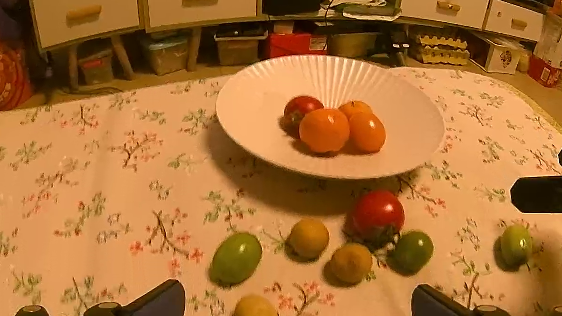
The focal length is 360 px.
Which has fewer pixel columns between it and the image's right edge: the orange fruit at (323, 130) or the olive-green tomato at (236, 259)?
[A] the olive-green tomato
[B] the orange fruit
B
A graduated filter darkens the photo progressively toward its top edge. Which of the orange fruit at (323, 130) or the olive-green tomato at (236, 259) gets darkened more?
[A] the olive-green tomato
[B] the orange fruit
B
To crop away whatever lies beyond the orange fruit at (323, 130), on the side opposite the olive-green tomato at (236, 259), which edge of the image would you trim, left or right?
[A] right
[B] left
A
